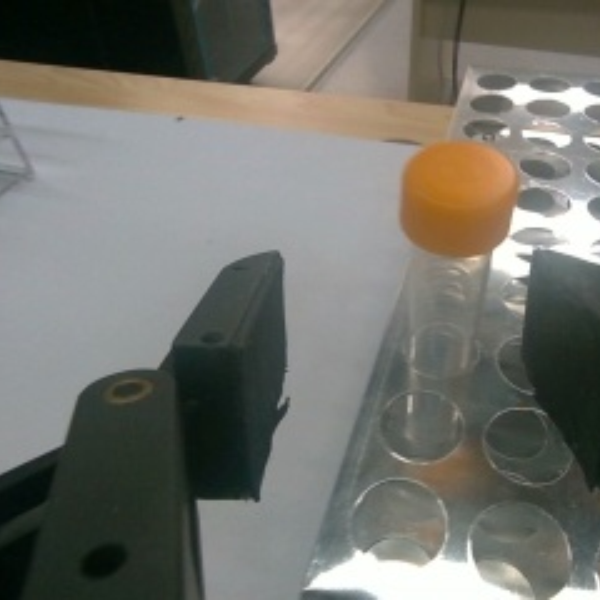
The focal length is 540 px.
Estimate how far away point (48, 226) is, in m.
0.29
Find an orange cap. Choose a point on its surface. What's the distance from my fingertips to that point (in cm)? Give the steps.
Where the fingertips would meet: pixel (409, 341), depth ≈ 11.2 cm
Orange cap: pixel (461, 178), depth ≈ 9.5 cm
Ahead = object depth − fingertip depth = 9.5 − 11.2 = -1.7 cm
Right of the fingertips ≈ 0.8 cm
Down from the fingertips ≈ -3.0 cm
Straight-line distance = √(ahead² + right² + down²) = √((-1.7)² + 0.8² + (-3.0)²) = 3.5 cm
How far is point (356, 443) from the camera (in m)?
0.12
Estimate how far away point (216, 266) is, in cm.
27.2
